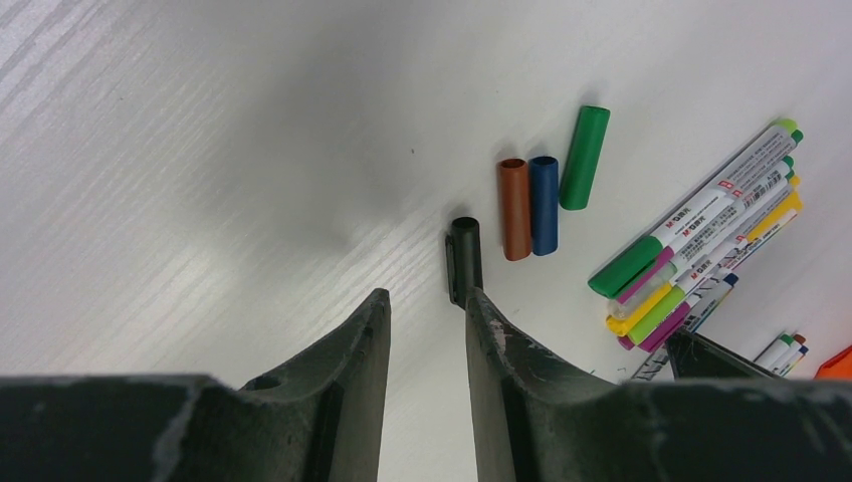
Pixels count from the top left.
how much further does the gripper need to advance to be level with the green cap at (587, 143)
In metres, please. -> 0.060 metres.
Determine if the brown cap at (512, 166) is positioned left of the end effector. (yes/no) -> No.
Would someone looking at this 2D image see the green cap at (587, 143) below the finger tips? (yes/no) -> No.
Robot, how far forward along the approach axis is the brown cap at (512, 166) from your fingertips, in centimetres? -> 5.0 centimetres.
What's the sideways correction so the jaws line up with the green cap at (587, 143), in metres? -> Right by 0.064 metres.
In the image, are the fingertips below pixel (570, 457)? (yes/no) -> No.
